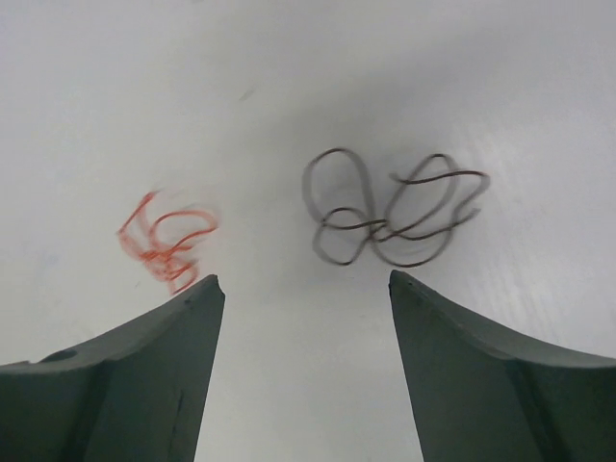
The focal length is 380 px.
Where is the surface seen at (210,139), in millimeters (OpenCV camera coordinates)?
(-63, -62, 240)

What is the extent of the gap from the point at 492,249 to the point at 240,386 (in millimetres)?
194

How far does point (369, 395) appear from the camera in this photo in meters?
0.245

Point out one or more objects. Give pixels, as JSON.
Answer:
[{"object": "dark cable", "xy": [390, 214]}]

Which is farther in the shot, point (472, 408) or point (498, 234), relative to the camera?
point (498, 234)

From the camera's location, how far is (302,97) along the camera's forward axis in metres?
0.219

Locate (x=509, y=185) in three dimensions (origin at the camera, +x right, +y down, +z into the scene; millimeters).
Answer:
(107, -27, 199)

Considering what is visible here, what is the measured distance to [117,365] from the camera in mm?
69

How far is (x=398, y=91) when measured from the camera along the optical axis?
204mm

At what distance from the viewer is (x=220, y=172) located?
9.54 inches

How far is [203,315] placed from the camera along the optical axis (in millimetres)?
123

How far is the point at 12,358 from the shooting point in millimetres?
331

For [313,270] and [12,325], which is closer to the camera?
[313,270]

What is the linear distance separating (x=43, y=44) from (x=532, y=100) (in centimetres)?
31.5

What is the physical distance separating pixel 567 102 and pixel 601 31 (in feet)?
0.108

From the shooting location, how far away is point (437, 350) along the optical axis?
0.098 m

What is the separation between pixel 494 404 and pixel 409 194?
0.157m

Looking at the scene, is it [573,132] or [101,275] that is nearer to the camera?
[573,132]
